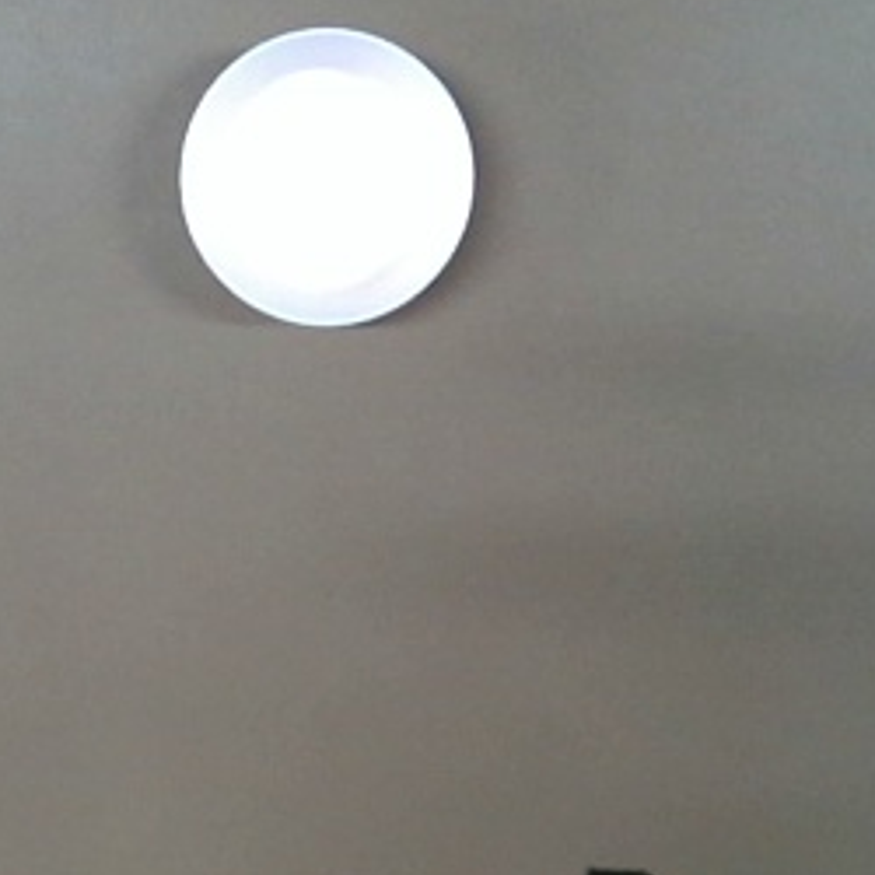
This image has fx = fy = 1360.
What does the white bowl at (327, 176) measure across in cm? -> 12.4
